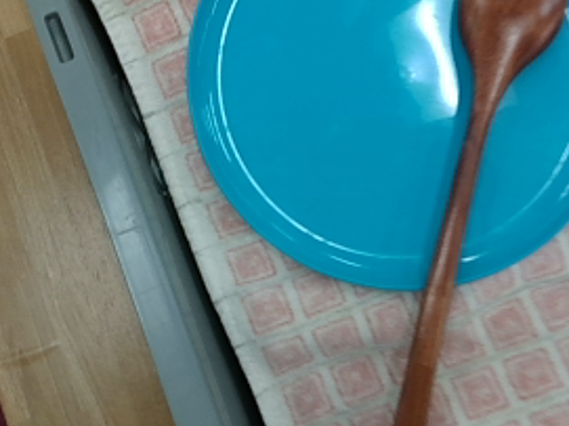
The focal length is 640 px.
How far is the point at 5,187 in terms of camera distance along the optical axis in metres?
0.368

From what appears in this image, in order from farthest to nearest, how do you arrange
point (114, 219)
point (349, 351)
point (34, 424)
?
point (34, 424), point (349, 351), point (114, 219)

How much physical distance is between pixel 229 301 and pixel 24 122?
18.7 centimetres

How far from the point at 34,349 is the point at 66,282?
0.040 m

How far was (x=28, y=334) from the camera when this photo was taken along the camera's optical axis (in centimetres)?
35.9

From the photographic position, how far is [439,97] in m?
0.266

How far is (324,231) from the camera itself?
0.265 metres

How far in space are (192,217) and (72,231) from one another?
12.3 centimetres

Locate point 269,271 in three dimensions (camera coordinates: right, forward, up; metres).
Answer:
(-0.006, 0.270, -0.025)

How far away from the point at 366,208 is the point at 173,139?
3.43 inches

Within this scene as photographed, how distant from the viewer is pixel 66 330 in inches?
14.11

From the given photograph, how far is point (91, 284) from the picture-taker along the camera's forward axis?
36.0 centimetres

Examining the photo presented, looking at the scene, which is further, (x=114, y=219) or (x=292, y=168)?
(x=292, y=168)

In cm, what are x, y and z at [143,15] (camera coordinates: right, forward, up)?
(-6.1, 27.8, 8.6)

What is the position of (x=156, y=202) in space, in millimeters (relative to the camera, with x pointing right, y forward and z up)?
(-53, 264, 4)

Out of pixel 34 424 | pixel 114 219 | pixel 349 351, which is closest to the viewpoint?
pixel 114 219

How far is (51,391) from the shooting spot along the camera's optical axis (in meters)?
0.355

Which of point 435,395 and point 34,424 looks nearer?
point 435,395

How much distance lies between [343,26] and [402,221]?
8.6 cm

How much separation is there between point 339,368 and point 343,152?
3.53 inches

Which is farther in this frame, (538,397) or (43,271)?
(43,271)

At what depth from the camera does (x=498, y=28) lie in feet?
0.820

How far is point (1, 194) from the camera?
368mm
